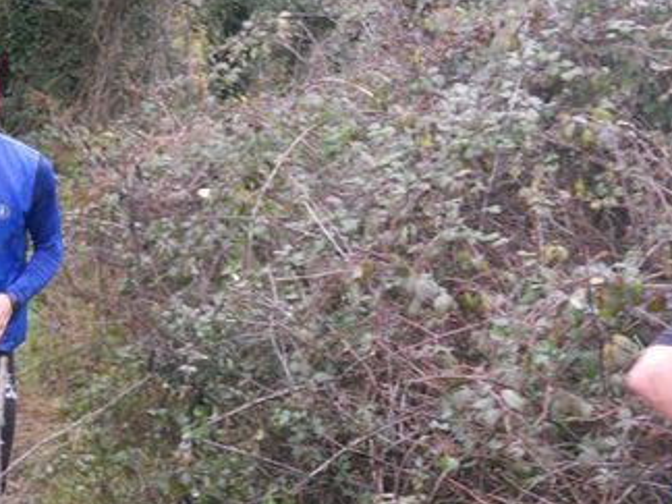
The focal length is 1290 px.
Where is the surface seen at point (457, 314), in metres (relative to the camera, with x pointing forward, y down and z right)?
(4.46, 0.21, 0.42)

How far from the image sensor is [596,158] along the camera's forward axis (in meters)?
4.72

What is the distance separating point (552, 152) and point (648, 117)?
676 mm

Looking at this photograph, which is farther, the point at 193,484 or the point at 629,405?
the point at 193,484

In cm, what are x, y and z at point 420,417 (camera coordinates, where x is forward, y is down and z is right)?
(422, 54, 27)

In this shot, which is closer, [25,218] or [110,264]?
[25,218]

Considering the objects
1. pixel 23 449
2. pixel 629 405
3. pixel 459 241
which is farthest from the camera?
pixel 23 449

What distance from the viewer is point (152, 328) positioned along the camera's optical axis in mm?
5314

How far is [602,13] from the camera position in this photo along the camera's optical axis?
575cm

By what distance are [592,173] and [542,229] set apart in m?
0.52

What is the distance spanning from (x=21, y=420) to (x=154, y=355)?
1.97m

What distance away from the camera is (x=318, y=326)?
15.2 ft

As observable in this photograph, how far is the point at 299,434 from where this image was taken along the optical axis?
4.48 m

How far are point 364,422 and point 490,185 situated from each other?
1049 mm

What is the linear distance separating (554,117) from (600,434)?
1661mm

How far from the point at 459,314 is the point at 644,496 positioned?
915mm

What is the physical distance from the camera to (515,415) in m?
3.82

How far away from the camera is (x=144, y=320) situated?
546cm

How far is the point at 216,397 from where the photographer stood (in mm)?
4968

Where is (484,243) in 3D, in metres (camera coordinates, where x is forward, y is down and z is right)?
(4.64, -0.03, 0.53)

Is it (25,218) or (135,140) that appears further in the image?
(135,140)

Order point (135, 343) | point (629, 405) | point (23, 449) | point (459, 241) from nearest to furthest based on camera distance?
point (629, 405) → point (459, 241) → point (135, 343) → point (23, 449)

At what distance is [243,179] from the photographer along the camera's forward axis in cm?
588
